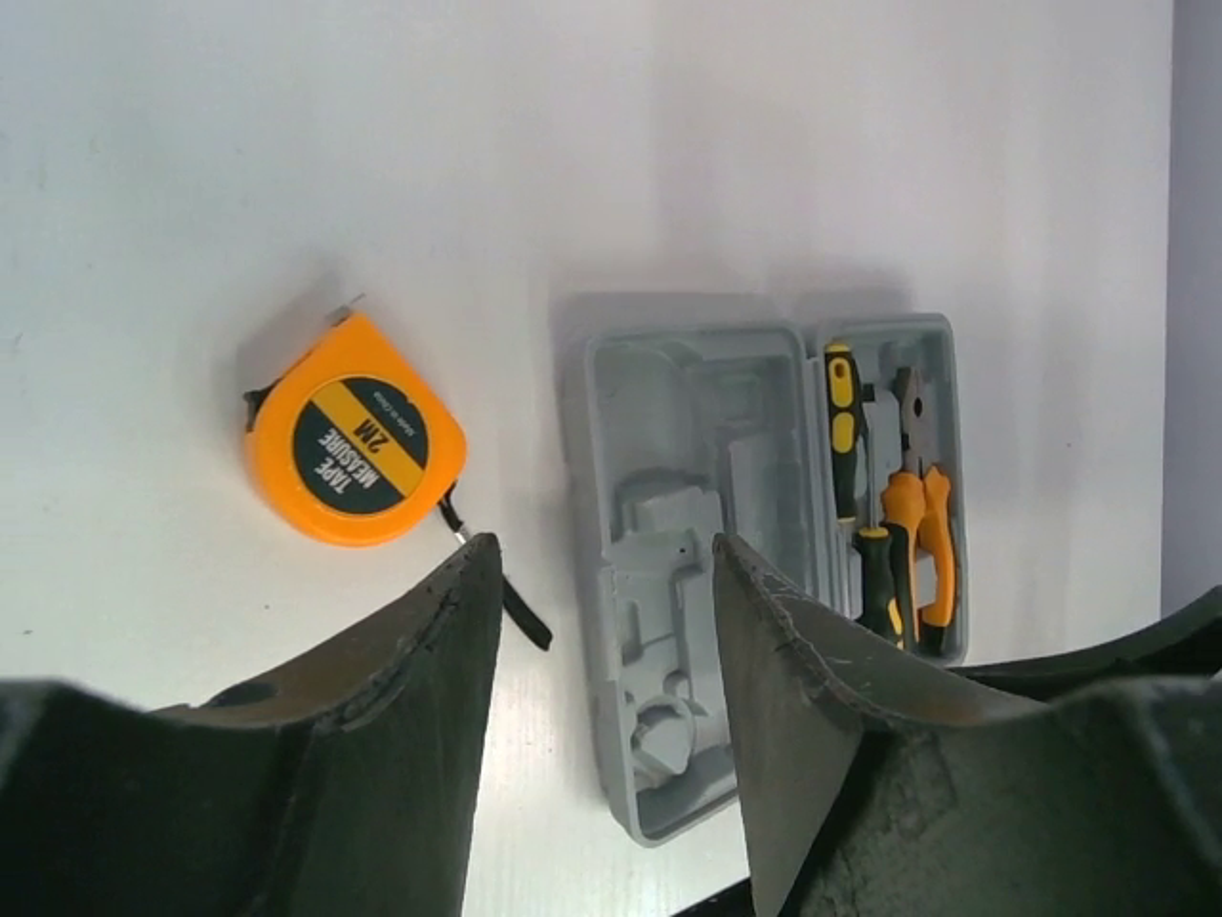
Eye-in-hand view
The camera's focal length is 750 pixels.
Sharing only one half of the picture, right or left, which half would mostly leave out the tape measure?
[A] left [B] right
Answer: B
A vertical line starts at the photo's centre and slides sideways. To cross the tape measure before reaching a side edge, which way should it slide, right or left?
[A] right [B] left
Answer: B
